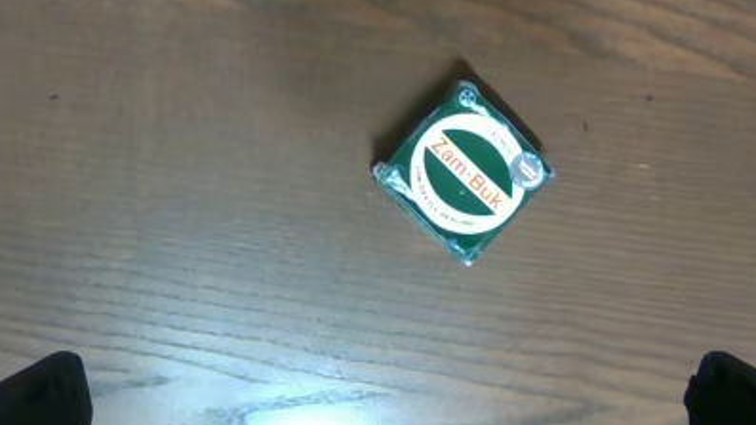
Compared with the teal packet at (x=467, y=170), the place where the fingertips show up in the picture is lower.
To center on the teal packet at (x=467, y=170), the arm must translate right.
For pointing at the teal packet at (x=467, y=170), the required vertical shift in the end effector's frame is down.
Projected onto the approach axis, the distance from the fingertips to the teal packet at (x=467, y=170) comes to 19 cm.
